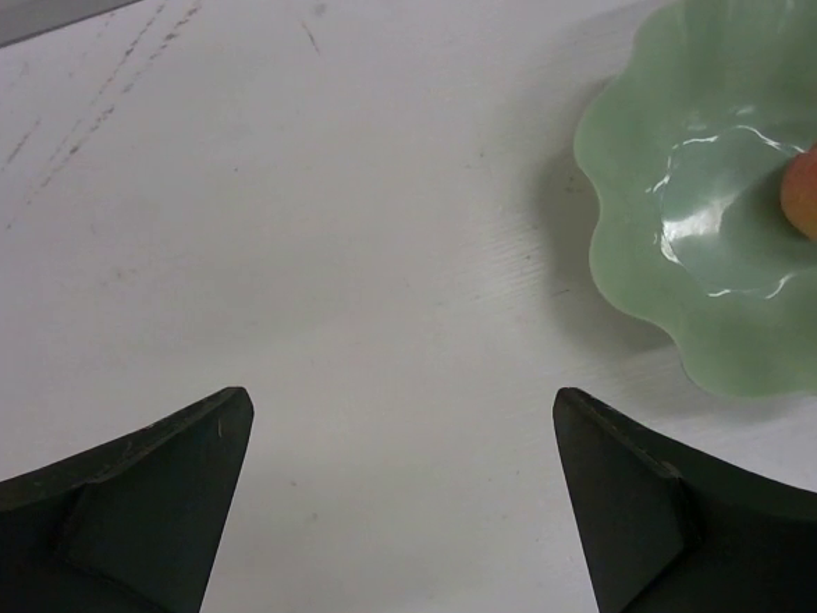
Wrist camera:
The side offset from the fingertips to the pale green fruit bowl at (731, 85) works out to 7.4 inches to the right.
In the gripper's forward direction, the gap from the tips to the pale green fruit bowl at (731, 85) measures 9.2 inches.
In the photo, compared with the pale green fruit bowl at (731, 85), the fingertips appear lower.
